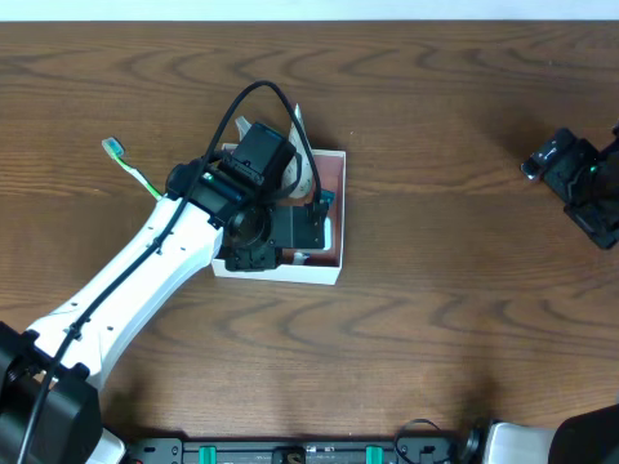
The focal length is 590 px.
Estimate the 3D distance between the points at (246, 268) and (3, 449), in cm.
34.0
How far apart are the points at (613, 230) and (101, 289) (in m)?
0.564
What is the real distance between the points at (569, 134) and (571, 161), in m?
0.039
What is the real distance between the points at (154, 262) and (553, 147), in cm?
49.1
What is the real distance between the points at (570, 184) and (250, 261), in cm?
37.3
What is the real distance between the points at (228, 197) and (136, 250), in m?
0.101
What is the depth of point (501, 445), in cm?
65.6
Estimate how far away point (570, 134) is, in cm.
68.3
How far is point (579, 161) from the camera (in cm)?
66.4
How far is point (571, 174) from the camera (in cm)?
66.5
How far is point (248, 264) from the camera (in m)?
0.709
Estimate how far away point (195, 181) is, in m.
0.544
